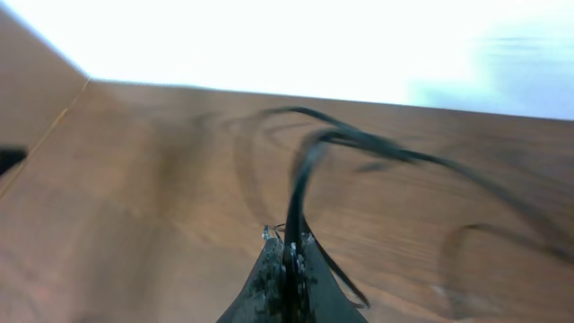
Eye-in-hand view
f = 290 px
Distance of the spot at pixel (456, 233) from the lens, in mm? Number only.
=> 427
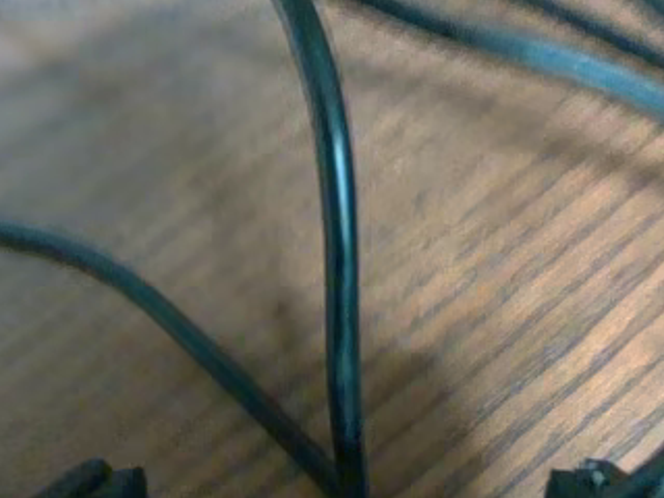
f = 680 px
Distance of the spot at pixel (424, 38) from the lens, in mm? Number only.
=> 159
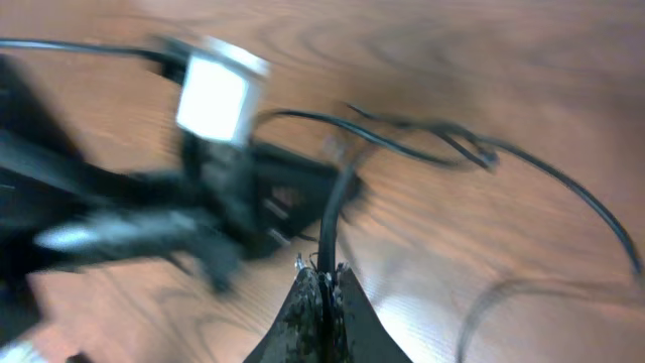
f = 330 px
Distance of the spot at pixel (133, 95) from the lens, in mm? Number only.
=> 678
